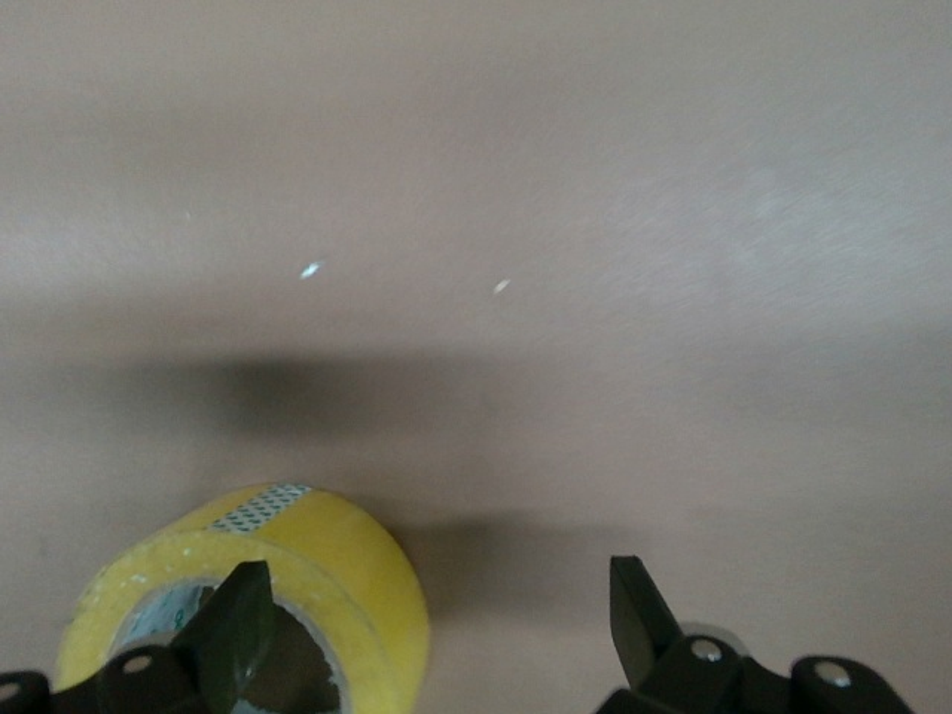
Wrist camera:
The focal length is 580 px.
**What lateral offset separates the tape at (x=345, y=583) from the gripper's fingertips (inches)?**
It's 1 inch to the left.

